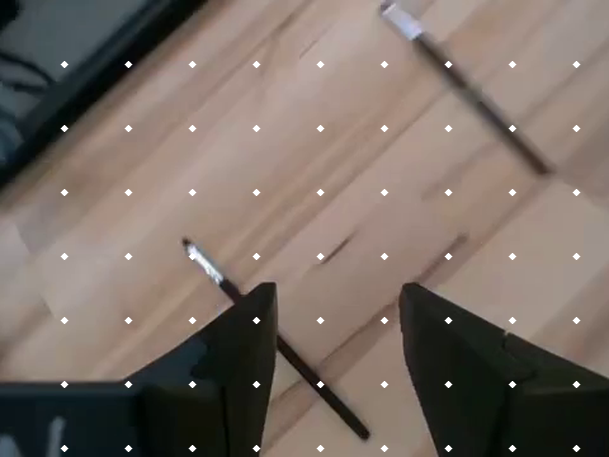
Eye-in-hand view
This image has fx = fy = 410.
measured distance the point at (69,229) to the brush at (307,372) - 0.179 metres
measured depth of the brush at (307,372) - 0.198 metres
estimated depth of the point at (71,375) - 0.229 metres
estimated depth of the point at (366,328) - 0.197 metres
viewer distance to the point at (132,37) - 0.283 metres
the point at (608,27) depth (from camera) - 0.212 metres
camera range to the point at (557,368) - 0.063 metres
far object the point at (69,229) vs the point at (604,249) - the point at (69,229)
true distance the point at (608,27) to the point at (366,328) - 0.199 metres
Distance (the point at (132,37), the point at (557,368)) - 0.312 metres
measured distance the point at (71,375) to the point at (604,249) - 0.279 metres
